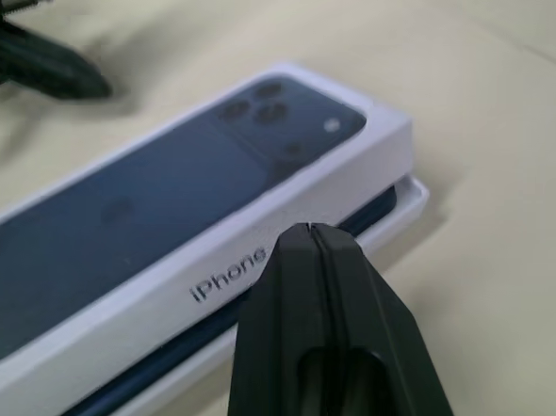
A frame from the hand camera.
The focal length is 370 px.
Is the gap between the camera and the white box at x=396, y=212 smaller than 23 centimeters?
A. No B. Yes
B
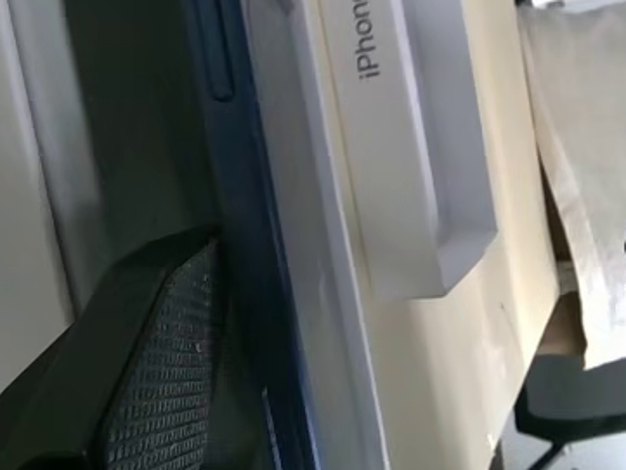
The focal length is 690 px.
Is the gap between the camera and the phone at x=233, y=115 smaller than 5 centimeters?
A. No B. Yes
A
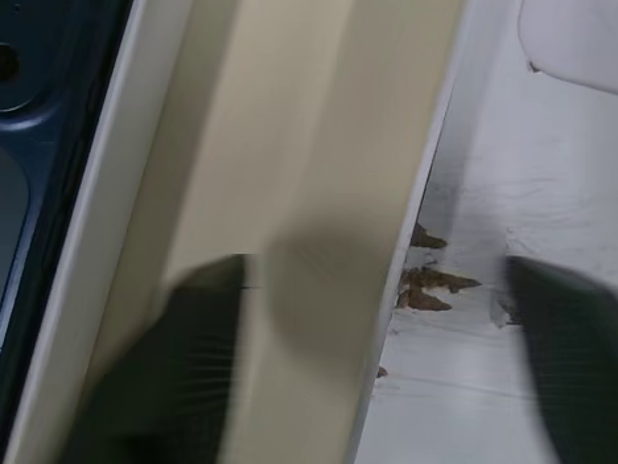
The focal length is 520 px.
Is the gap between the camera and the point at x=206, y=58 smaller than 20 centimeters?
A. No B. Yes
B
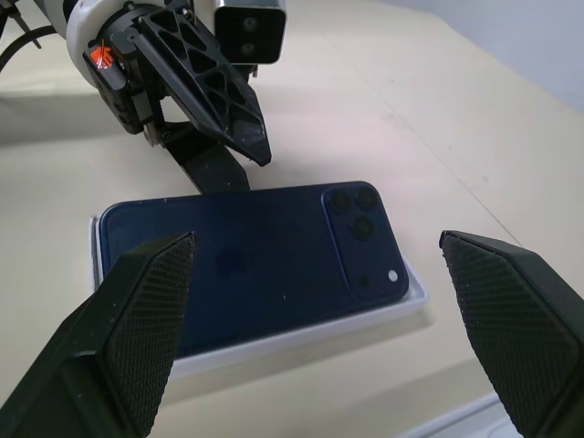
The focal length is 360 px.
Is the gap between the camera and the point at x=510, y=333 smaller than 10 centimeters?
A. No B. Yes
B
